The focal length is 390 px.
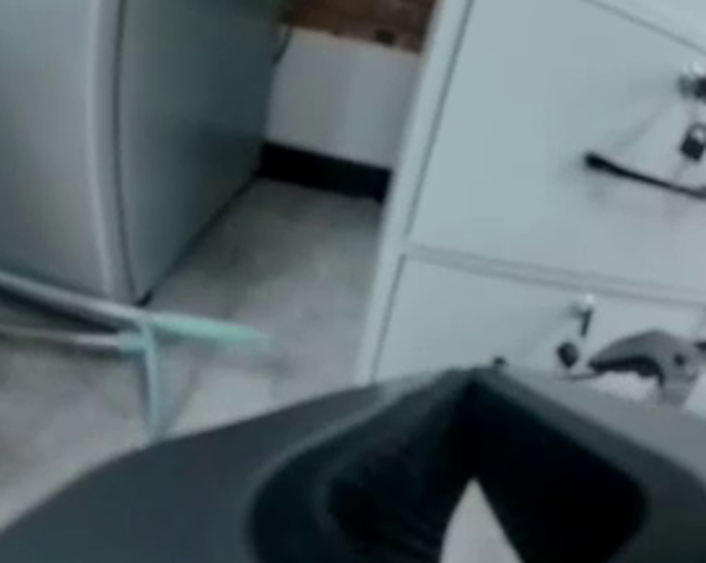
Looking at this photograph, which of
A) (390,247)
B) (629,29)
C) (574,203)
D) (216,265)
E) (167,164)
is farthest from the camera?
(216,265)

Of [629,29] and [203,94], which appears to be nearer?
[629,29]

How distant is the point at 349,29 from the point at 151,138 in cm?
51.1

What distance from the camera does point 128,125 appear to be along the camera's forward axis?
1.241 ft

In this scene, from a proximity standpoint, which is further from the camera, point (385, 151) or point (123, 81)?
point (385, 151)

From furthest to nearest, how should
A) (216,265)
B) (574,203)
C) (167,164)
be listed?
1. (216,265)
2. (167,164)
3. (574,203)

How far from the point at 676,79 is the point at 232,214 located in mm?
731

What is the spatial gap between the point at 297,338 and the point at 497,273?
0.354 meters

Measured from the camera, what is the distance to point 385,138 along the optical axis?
0.827 m

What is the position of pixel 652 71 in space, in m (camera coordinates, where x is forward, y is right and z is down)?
(0.160, 0.171, -0.117)

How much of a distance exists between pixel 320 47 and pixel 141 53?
494 millimetres

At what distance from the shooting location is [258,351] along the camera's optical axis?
0.535 metres

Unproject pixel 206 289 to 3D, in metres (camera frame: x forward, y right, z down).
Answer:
(0.597, -0.215, 0.016)

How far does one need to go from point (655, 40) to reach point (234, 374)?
531 mm

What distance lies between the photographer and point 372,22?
0.705 metres

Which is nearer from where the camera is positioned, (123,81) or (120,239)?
(123,81)

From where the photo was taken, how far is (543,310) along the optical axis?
28.4 cm

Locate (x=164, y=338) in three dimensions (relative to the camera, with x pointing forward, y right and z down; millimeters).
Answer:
(519, -241, 78)

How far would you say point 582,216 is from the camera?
225 mm

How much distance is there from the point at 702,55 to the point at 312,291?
0.579 m

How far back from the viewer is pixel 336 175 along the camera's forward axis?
2.883 ft

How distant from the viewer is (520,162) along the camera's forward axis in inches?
8.26

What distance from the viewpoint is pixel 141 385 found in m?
0.463
